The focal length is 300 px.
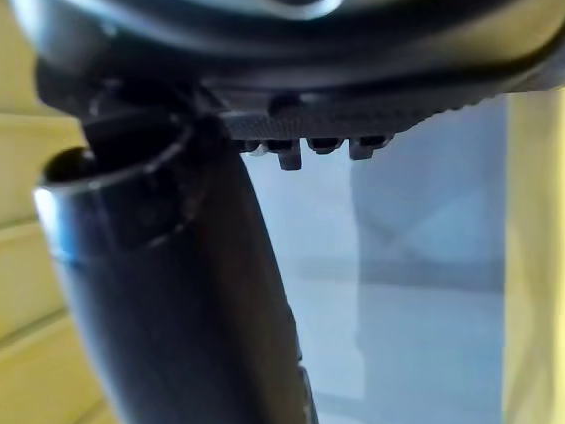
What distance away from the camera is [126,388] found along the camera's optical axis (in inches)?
1.95

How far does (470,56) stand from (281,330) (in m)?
0.06

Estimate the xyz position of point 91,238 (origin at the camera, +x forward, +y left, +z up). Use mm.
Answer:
(44, 28, -4)

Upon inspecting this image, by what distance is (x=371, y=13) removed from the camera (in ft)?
0.14

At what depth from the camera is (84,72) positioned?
0.05 m

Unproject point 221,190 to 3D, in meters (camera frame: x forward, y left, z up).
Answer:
(0.052, 0.011, 0.004)

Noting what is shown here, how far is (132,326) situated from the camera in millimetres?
47

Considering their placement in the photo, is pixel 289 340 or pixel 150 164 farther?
pixel 289 340

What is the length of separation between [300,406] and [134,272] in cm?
4.9

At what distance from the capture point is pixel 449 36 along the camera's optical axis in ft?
0.14

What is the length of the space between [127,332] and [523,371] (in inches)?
19.01

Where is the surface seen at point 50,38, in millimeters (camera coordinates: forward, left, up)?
(45, 35, 26)

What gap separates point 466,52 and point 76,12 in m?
0.06

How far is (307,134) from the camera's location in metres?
0.06

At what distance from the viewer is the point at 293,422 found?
0.07 m

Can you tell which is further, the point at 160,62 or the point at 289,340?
the point at 289,340

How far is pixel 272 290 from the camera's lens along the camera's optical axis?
6.1cm

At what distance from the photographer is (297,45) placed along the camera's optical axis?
44 mm

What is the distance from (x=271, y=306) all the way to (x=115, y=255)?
1.19 inches
